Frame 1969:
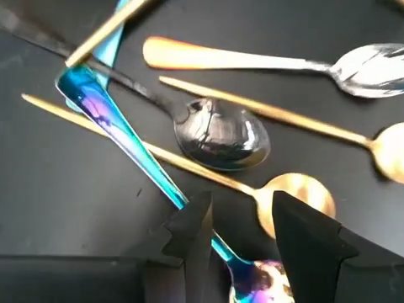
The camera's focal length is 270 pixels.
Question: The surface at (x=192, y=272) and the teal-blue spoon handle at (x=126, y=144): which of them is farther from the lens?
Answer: the teal-blue spoon handle at (x=126, y=144)

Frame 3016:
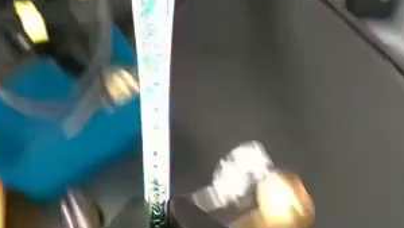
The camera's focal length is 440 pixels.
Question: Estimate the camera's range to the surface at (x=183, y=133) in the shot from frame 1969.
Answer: ~14.6 cm

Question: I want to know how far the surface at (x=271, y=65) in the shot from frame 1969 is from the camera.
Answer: ~16.4 cm

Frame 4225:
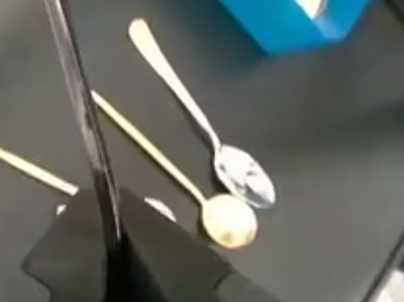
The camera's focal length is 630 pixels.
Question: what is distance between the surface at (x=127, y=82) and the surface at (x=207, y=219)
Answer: ~11.6 cm

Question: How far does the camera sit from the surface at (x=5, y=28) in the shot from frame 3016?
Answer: ~34.0 cm

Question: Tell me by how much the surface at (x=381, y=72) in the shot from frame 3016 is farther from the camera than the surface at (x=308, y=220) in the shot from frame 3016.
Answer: ~6.3 cm

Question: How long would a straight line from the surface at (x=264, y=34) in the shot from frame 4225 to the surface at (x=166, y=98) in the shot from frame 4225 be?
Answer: ~10.8 cm

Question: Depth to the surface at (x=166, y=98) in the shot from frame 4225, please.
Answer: ~48.8 cm

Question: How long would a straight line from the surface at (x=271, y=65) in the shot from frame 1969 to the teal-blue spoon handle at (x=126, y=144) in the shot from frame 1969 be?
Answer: ~9.7 cm

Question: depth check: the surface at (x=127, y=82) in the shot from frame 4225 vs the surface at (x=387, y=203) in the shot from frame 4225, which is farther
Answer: the surface at (x=387, y=203) in the shot from frame 4225

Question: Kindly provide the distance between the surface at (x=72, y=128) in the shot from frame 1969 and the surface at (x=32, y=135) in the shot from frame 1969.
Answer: ~2.0 cm

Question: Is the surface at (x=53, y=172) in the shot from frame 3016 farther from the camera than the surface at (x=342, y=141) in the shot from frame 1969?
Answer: yep

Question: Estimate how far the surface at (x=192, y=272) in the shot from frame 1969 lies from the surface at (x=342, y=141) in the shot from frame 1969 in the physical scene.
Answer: ~13.7 cm

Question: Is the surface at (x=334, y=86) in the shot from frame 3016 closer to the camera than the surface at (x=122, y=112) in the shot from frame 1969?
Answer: nope

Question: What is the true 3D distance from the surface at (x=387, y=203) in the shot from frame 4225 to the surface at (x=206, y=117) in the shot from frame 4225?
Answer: ~20.3 cm

